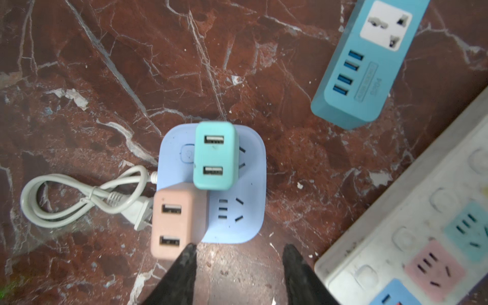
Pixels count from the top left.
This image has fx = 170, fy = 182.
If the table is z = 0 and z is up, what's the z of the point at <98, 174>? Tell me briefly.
Its height is 0.0 inches.
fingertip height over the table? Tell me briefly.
The tips are 3.3 inches up.
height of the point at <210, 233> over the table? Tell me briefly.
It's 1.2 inches up.
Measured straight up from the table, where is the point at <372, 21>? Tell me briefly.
It's 1.1 inches up.
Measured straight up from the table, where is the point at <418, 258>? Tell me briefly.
It's 1.2 inches up.
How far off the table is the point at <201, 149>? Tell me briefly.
Its height is 3.0 inches.
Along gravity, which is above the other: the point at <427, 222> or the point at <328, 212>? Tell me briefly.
It's the point at <427, 222>.
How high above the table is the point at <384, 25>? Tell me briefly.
Its height is 1.1 inches.
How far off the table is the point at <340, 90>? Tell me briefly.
It's 1.1 inches up.
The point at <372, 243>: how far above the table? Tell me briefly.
Its height is 1.2 inches.
